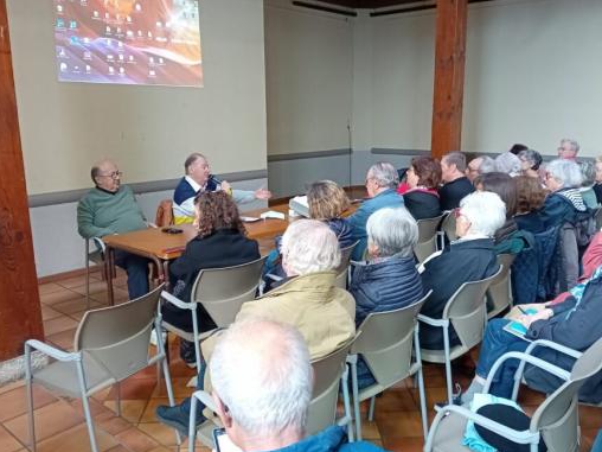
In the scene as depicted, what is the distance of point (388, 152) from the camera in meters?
9.09

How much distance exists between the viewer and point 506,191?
3118 mm

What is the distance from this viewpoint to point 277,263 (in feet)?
10.1

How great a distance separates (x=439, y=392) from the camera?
283cm

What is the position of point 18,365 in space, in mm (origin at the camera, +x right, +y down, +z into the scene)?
(-1496, 740, 2918)

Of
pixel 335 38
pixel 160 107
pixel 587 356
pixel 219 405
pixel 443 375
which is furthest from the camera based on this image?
pixel 335 38

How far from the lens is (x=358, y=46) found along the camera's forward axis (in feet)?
29.2

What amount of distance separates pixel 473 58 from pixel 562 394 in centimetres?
728

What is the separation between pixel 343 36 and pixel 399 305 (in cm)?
727

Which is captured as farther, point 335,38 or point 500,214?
point 335,38

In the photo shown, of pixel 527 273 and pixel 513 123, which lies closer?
pixel 527 273

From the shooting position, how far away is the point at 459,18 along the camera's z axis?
18.0 ft

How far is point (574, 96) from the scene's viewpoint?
7100 mm

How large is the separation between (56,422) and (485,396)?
195 cm

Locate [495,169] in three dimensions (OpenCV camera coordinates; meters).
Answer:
(1.59, -0.46, 4.40)

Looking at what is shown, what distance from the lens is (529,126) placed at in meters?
7.52

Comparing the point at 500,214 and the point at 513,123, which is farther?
the point at 513,123

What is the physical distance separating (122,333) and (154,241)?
3.87ft

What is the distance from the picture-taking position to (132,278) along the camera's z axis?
3.73 metres

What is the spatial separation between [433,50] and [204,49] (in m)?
4.16

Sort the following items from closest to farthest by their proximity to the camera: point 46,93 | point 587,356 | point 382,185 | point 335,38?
point 587,356 < point 382,185 < point 46,93 < point 335,38

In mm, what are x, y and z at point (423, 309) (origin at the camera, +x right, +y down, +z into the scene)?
(565, 382, 2497)

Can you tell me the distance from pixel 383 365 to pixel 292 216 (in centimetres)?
195
